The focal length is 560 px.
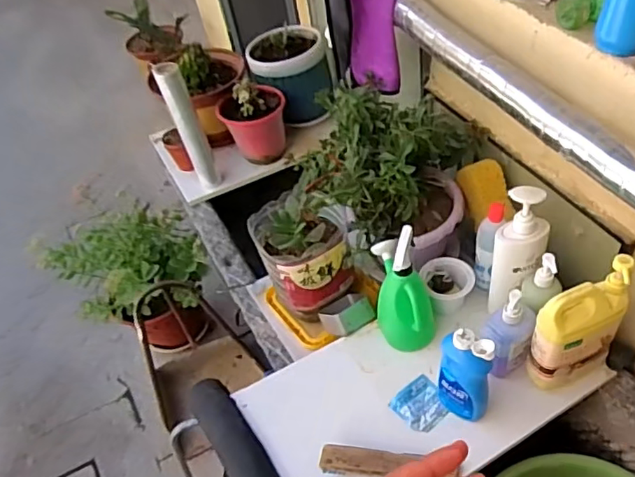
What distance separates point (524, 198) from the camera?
0.873m

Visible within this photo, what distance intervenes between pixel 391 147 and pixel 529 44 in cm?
28.4

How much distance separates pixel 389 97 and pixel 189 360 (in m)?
1.038

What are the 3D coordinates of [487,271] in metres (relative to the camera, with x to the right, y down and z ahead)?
(0.320, 0.062, 1.011)

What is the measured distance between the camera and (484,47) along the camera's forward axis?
95.2 cm

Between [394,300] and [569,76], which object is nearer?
[569,76]

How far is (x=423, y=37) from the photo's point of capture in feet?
3.431

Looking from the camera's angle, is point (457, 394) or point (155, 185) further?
point (155, 185)

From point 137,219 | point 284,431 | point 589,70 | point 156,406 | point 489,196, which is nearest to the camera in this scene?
point 589,70

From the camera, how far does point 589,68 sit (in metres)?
0.806

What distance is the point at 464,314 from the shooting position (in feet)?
3.420

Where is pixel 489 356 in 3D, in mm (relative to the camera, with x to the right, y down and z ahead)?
(242, 165, 744)

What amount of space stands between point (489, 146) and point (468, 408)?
51.6cm

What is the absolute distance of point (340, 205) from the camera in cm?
105.3

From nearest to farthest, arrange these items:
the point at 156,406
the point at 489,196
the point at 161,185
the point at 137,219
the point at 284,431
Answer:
the point at 284,431, the point at 489,196, the point at 156,406, the point at 137,219, the point at 161,185

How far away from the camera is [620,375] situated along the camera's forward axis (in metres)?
0.906

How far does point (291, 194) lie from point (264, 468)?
513 mm

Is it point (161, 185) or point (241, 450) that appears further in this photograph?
point (161, 185)

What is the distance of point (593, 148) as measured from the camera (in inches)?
28.48

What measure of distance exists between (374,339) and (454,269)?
0.662ft

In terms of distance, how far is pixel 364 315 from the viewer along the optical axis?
1057mm

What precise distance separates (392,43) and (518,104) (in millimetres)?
392

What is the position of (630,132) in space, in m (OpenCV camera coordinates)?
(0.450, -0.154, 0.758)
